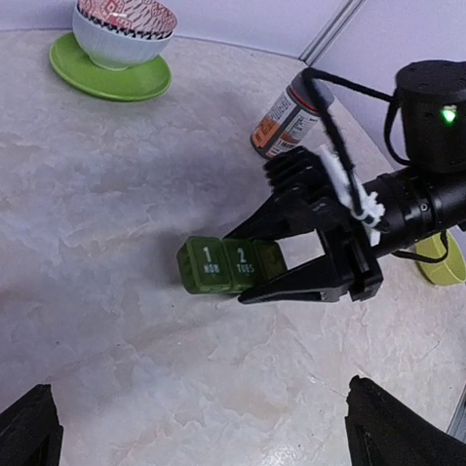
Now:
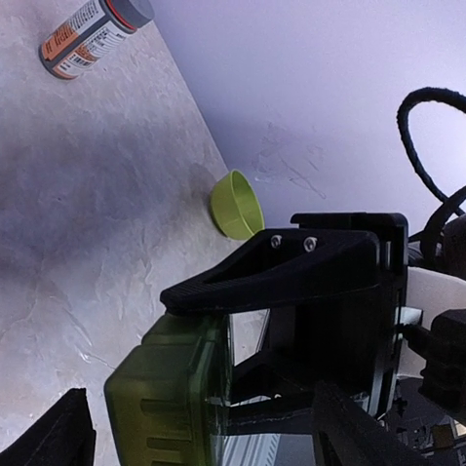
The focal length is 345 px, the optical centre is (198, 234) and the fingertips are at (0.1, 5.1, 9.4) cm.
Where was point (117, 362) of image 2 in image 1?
[337, 386]
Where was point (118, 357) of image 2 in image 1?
[338, 382]
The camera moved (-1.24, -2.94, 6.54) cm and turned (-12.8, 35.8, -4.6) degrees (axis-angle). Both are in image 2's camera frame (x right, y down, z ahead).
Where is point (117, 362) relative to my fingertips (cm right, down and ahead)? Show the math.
Same point in image 1: (337, 386)
Lens distortion: too large to triangulate
Depth by eye: about 25.7 cm
Right of the camera: about -6.4 cm
Down from the camera: about 10.1 cm
Offset = (right, down, depth) - fingertips = (-6.4, 10.1, 25.7) - (0.1, 5.1, 9.4) = (-6.5, 5.0, 16.3) cm
Between the fingers? no
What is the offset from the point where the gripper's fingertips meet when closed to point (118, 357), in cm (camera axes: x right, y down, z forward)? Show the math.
Same point in image 1: (338, 382)
Lens distortion: too large to triangulate
Depth by eye: about 26.0 cm
Right of the camera: about -6.4 cm
Down from the camera: about 9.8 cm
Offset = (right, down, depth) - fingertips = (-6.4, 9.8, 26.0) - (0.1, 5.1, 9.4) = (-6.5, 4.7, 16.6) cm
Between the fingers? no
